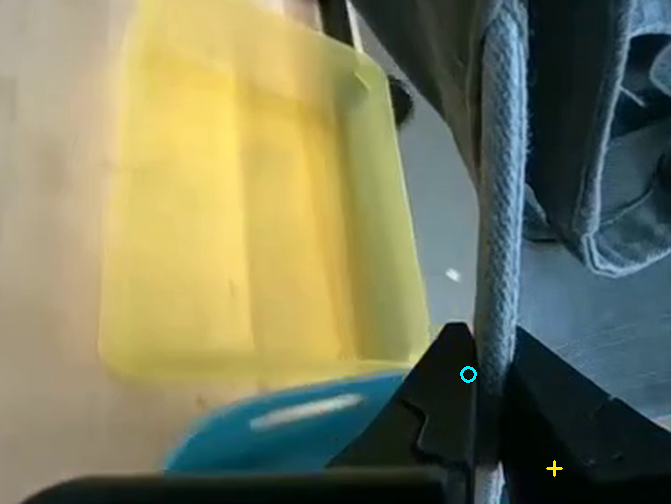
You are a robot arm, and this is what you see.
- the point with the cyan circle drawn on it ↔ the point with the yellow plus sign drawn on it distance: 20 mm.
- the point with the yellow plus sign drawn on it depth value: 62 mm.
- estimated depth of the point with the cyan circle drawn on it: 80 mm.
